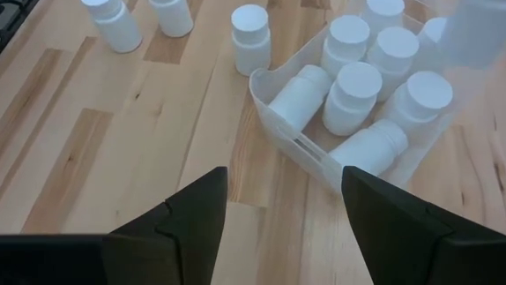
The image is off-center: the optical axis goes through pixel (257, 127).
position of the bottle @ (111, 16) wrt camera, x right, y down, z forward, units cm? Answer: -15.9, -12.0, 30.5
